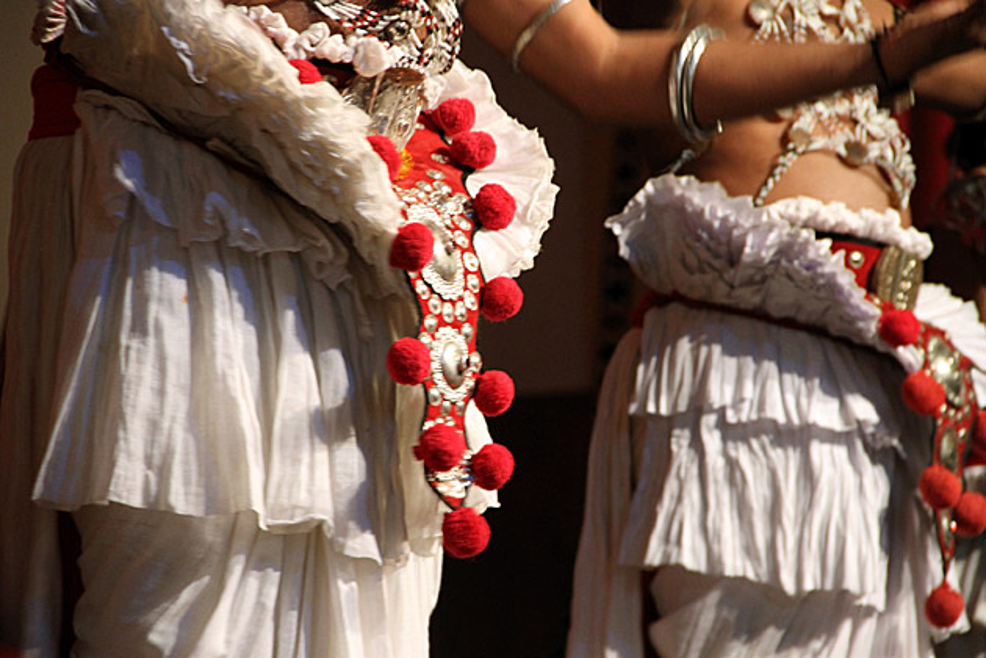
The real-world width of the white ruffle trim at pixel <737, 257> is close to 0.3 feet.
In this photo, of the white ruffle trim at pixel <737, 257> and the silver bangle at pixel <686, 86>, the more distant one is the white ruffle trim.
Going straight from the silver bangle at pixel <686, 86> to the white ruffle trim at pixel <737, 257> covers 0.9 feet.
